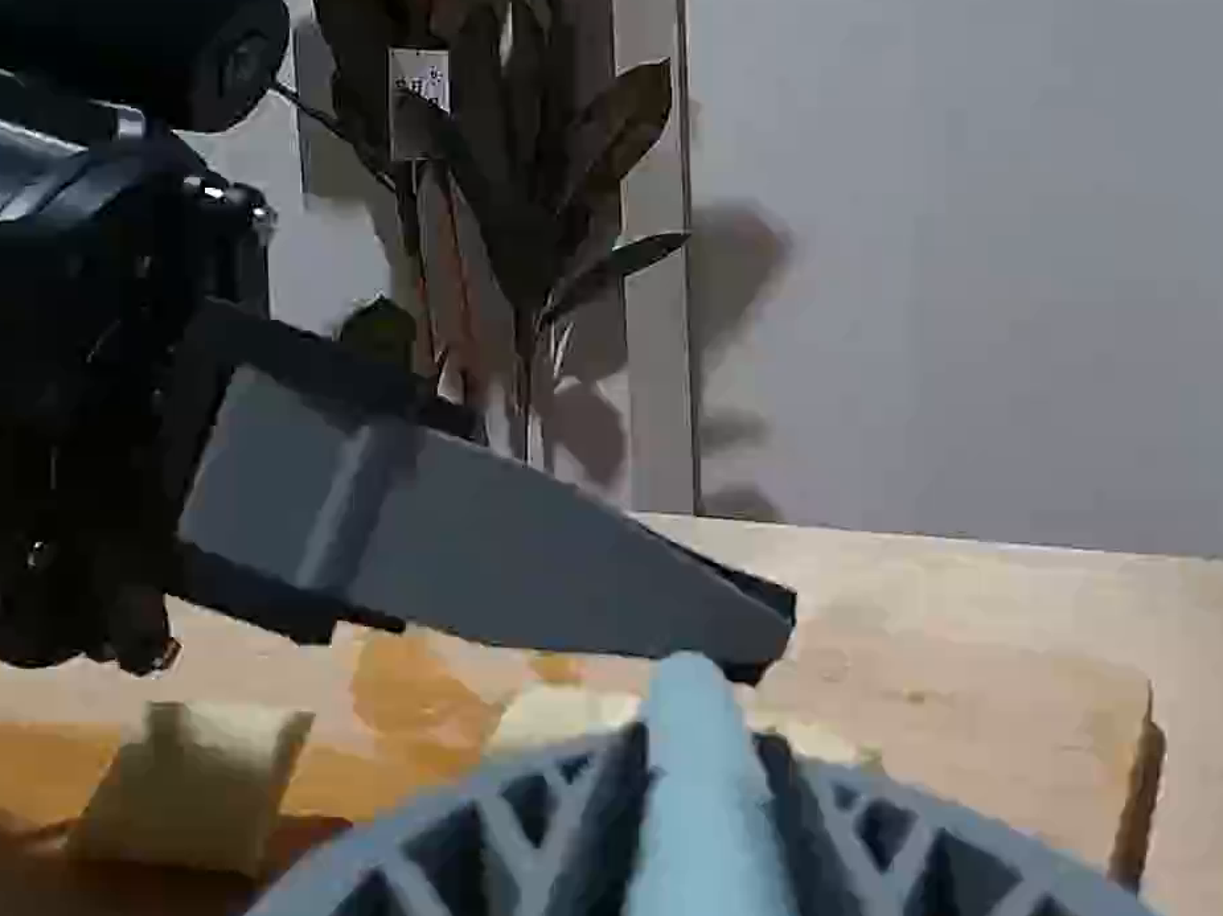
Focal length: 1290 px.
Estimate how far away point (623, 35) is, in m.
1.563
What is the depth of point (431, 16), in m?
1.607
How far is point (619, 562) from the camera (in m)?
0.178
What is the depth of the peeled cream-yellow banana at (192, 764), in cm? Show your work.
Real span ~ 3.4 cm
Edges: (179, 870), (201, 702)
Span in the image = sqrt((201 - 179)**2 + (870 - 702)**2) = 169 px
Distance from the camera = focal length * real span / span in the image = 1290 * 3.4 / 169 = 26.0 cm
